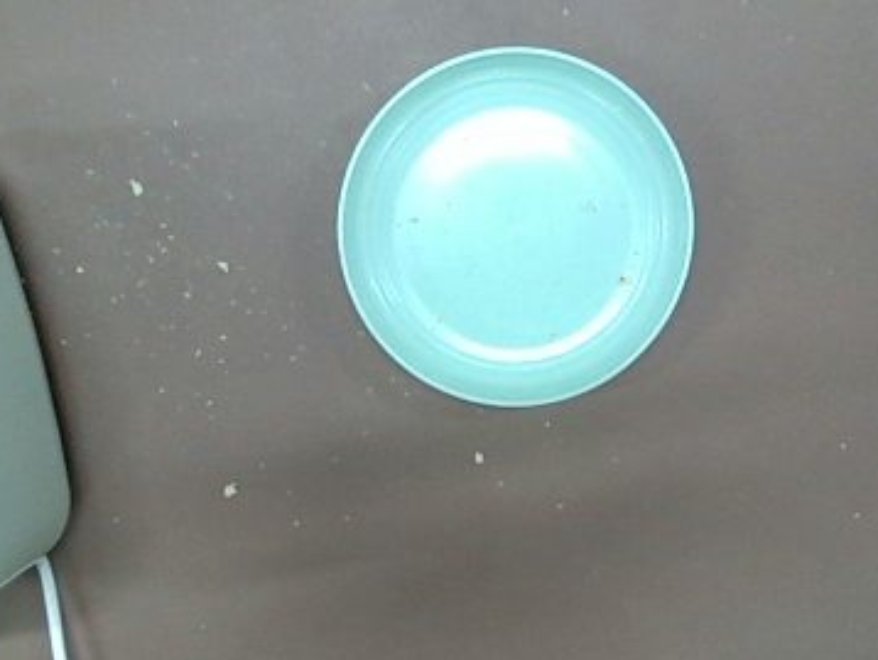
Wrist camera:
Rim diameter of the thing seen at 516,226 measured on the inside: 186 mm
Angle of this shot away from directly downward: 8°
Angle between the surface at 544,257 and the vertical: 89°
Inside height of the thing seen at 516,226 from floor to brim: 15 mm
